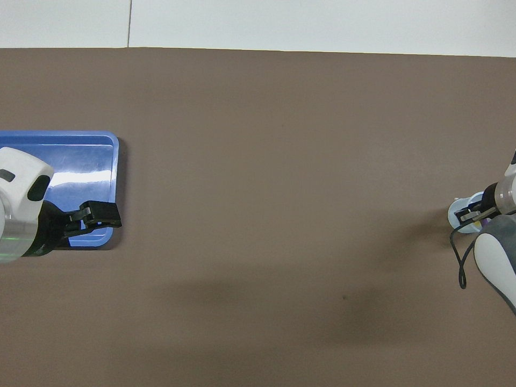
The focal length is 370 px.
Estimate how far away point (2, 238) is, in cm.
38.9
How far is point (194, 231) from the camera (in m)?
0.864
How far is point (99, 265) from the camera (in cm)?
84.5
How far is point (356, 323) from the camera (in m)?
0.845
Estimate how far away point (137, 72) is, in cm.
92.4
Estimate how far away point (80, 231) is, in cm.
52.5
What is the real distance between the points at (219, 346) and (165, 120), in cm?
55.0
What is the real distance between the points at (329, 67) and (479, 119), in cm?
39.9
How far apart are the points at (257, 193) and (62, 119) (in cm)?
51.0
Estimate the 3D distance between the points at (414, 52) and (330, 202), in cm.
44.6
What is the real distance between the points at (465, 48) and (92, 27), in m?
0.951
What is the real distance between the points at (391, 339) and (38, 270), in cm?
82.5
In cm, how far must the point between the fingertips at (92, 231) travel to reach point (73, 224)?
10.6
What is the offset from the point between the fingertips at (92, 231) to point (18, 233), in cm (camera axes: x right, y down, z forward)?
2.0, -1.8, -19.8
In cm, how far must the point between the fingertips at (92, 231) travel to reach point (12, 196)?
21.0
